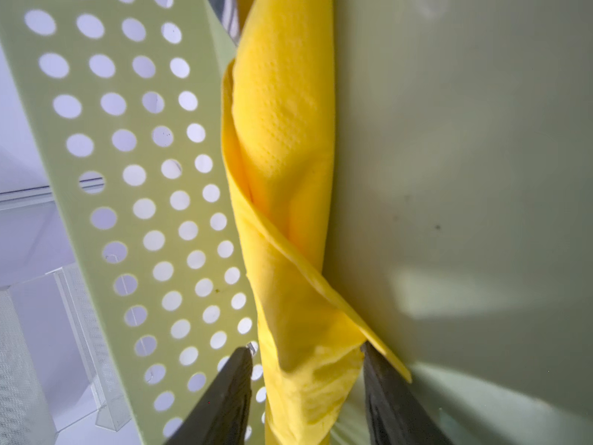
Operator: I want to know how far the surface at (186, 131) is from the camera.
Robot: about 13.1cm
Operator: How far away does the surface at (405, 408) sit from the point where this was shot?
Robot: about 6.4cm
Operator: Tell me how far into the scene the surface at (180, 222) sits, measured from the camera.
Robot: about 13.5cm
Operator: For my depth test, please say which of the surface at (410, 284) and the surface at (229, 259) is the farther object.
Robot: the surface at (229, 259)
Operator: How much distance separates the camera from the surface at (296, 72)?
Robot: about 6.2cm
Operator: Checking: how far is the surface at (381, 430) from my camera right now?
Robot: about 7.9cm
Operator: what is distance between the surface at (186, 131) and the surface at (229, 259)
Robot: about 7.0cm
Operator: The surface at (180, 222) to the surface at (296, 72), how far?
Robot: about 10.2cm
